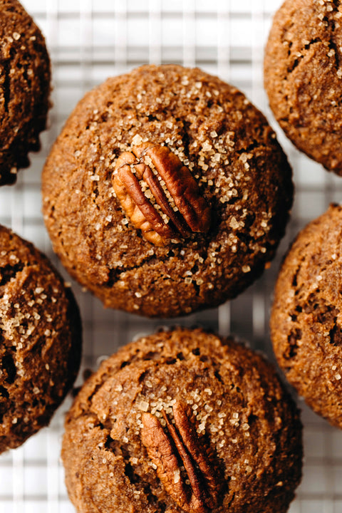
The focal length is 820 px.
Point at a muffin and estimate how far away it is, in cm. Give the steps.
Location: (166, 191)
Edge pixels: (136, 313), (196, 69)
Size in pixels = √((196 - 136)² + (313 - 69)²) = 251 px
Real size ≈ 7.2 cm
Depth = focal length · real size / size in pixels = 820 · 7.2 / 251 = 23.5 cm
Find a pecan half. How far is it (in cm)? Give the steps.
Location: (159, 194)
Edge pixels: (125, 152), (191, 232)
Size in pixels = √((191 - 125)² + (232 - 152)²) = 104 px
Real size ≈ 2.9 cm
Depth = focal length · real size / size in pixels = 820 · 2.9 / 104 = 22.9 cm
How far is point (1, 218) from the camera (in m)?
0.284
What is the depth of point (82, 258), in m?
0.239
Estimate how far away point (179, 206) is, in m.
0.225
